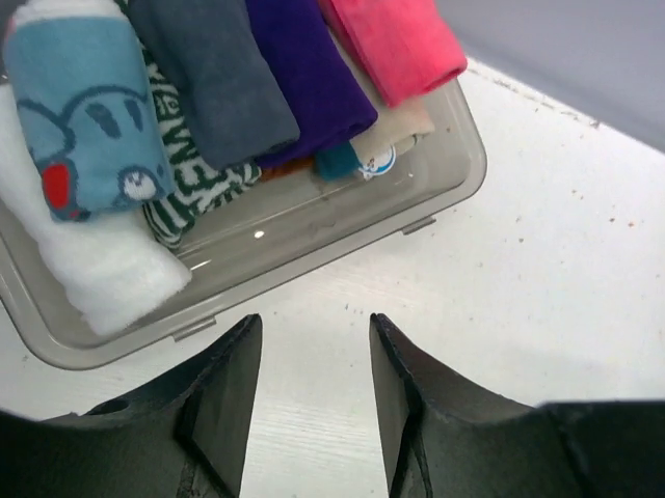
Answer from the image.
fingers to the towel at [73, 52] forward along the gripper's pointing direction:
0.170 meters
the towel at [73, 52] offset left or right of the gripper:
left by 0.150 meters
